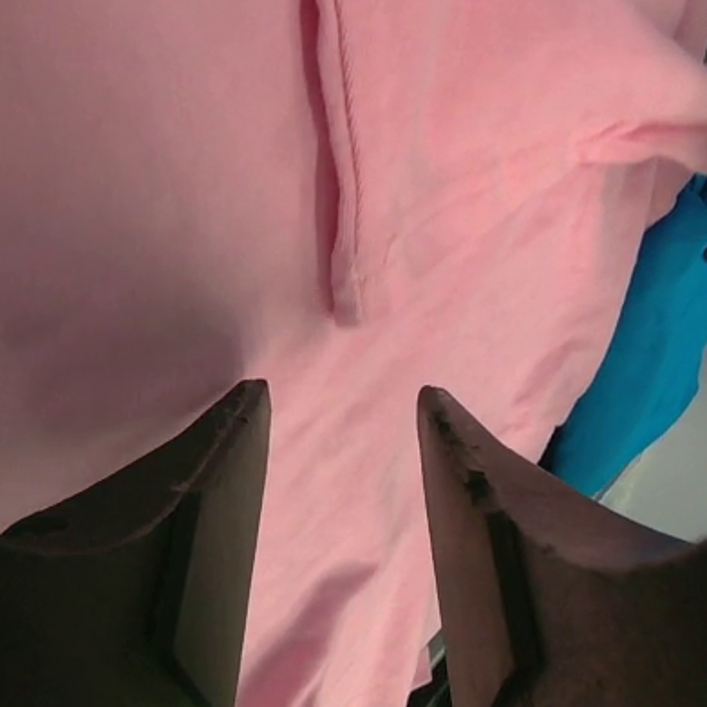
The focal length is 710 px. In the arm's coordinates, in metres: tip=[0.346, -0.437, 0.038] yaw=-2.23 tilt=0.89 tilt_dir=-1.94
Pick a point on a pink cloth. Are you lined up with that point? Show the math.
Pink cloth: at (134, 141)
Going straight down, the gripper lands at: (279, 362)
Gap right in the picture ≈ -0.027 m
Gap up in the picture ≈ 0.061 m
Picture right, in the arm's axes = (cos(yaw), sin(yaw)) = (cos(-2.23), sin(-2.23)) = (-0.612, -0.790)
Picture up, in the arm's axes = (-sin(yaw), cos(yaw)) = (0.790, -0.612)
Move = gap right × picture right + gap up × picture up = -0.027 × (-0.612, -0.790) + 0.061 × (0.790, -0.612) = (0.065, -0.016) m
Goal = tip + move = (0.346, -0.437) + (0.065, -0.016) = (0.411, -0.453) m
Length of the move = √(0.065² + (-0.016)²) = 0.067 m
Lined up (within 0.02 m)? 0.067 ≥ 0.02, so no
